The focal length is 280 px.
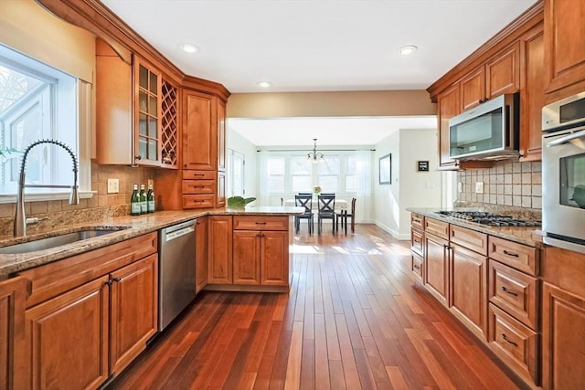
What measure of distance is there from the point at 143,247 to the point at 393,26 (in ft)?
7.68

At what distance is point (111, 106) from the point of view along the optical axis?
2197 millimetres

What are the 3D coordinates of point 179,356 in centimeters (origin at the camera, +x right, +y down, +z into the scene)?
(-74, 106, 181)

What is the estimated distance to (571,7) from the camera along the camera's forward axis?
1.33 m

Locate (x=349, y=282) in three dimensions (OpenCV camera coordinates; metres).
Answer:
(0.66, 1.01, 3.19)

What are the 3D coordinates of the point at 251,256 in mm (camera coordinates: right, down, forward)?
(-417, 628, 2832)

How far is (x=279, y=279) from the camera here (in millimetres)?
2820

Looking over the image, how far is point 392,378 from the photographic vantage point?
63.3 inches

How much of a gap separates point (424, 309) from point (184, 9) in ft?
10.0

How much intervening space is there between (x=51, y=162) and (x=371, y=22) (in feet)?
8.34

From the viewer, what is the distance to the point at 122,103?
7.26 ft

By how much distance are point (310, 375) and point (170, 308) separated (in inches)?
45.0

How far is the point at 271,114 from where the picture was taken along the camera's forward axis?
3.44m

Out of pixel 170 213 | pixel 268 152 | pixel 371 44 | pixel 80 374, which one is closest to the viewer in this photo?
pixel 80 374

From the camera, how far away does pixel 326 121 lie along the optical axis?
526 centimetres

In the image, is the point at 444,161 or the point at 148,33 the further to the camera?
the point at 444,161

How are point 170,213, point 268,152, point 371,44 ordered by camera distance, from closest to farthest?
1. point 371,44
2. point 170,213
3. point 268,152

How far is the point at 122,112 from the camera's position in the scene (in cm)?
221

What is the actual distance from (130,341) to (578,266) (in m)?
2.32

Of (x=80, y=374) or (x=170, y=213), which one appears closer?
(x=80, y=374)

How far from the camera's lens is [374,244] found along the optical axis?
5258mm

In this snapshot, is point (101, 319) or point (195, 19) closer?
point (101, 319)

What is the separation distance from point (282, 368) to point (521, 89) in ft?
8.26
